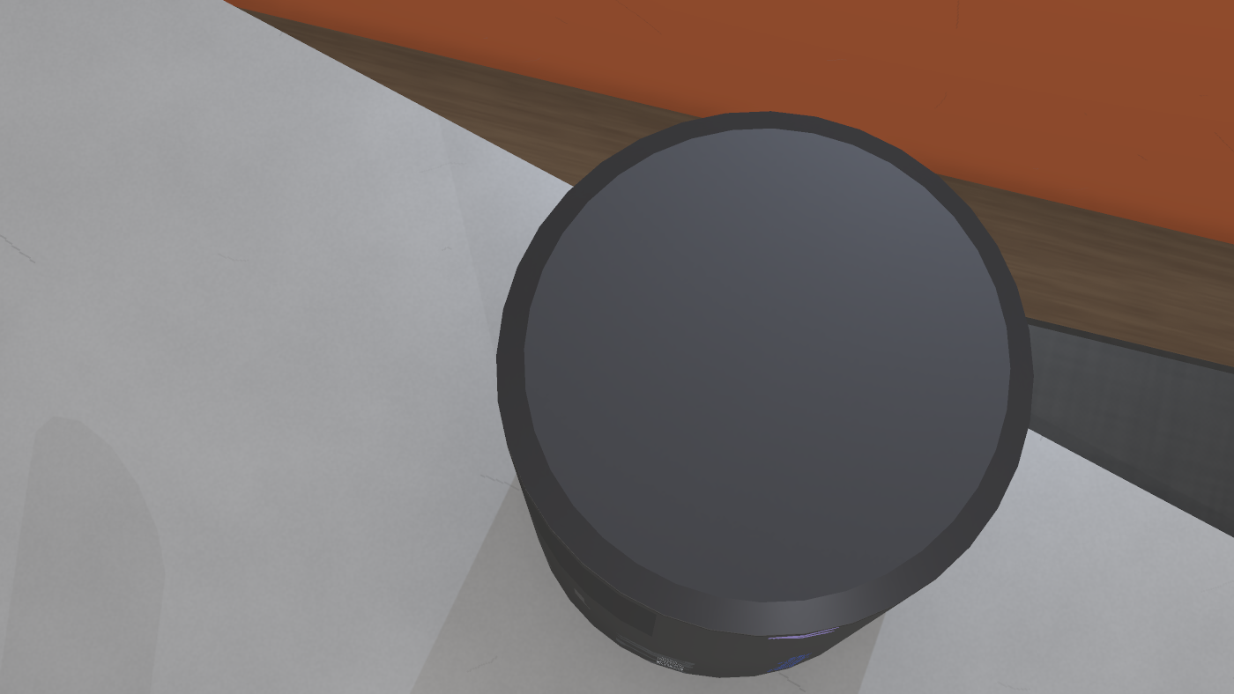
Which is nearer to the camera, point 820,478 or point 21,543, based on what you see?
point 820,478

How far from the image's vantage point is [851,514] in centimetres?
25.3

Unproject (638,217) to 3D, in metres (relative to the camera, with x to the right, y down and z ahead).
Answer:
(0.003, -0.018, 0.262)

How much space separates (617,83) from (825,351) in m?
0.980

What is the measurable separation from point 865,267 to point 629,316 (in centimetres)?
3.3

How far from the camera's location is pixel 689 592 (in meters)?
0.251

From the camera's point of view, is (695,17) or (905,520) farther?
(695,17)

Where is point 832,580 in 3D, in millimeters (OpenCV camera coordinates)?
(28, 31, 251)

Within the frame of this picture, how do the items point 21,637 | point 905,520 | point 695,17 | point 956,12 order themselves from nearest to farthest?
1. point 905,520
2. point 21,637
3. point 956,12
4. point 695,17

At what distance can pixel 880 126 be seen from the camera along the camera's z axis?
1.180m

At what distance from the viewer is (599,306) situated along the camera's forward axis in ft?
0.850

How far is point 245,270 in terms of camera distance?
37.4cm

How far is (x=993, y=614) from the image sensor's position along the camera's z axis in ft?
1.177

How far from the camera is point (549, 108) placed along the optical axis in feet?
4.087

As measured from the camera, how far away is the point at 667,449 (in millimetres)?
255

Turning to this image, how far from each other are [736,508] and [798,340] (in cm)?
2.5

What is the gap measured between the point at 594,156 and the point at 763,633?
39.35 inches
